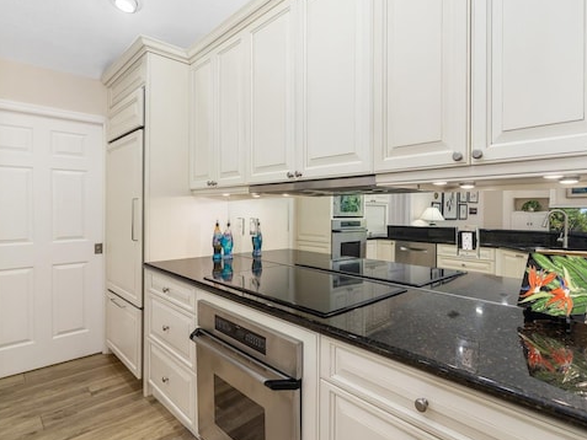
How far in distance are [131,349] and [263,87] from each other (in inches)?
80.2

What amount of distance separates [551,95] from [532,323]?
0.70 metres

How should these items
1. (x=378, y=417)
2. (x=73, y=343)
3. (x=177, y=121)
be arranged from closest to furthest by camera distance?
(x=378, y=417) < (x=177, y=121) < (x=73, y=343)

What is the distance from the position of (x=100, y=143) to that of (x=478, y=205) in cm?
301

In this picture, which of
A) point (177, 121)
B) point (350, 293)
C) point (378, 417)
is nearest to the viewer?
point (378, 417)

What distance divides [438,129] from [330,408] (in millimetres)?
1006

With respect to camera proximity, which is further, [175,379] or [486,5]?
[175,379]

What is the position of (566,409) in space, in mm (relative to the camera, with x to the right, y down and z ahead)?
(518, 360, 604)

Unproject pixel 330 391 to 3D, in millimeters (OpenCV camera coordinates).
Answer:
(126, 557, 1116)

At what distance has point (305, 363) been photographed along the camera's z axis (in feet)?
3.95

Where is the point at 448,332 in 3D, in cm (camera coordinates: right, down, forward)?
(47, 34, 99)

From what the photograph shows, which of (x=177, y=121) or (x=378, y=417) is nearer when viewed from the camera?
(x=378, y=417)

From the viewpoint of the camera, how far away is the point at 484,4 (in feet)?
3.34

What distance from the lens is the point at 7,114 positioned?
2786 mm

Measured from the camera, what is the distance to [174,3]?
2.16m

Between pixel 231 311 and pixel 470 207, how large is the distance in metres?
1.13

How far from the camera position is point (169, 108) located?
245 centimetres

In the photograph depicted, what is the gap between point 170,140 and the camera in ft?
8.09

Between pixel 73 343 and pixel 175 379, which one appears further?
pixel 73 343

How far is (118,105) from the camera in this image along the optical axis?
284 centimetres

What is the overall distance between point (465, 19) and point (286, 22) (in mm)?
944

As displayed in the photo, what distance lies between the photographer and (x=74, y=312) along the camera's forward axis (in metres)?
3.07

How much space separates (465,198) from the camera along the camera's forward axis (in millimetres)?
1405
